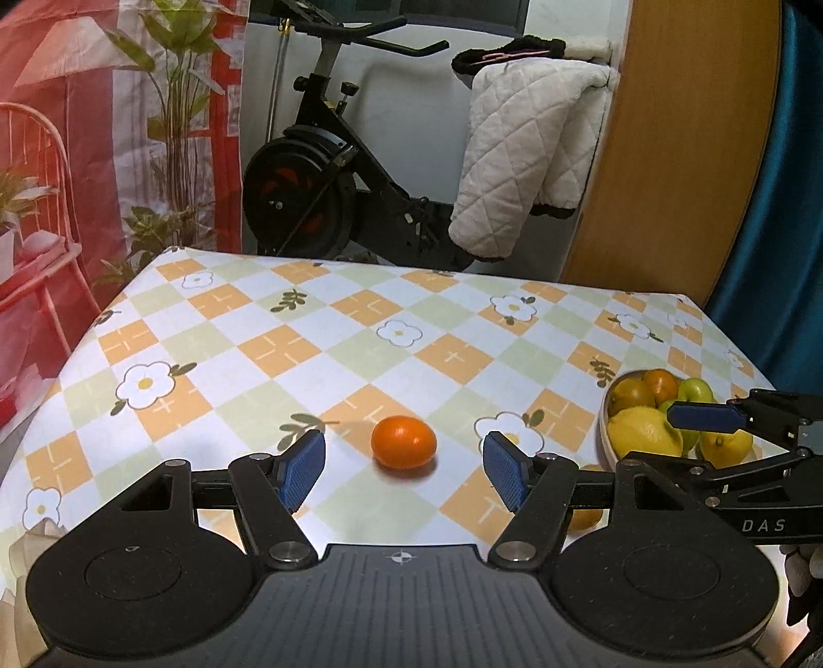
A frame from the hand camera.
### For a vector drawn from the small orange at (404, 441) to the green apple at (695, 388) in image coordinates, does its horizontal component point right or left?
right

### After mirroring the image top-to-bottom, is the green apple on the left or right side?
right

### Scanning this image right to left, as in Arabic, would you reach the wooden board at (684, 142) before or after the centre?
before

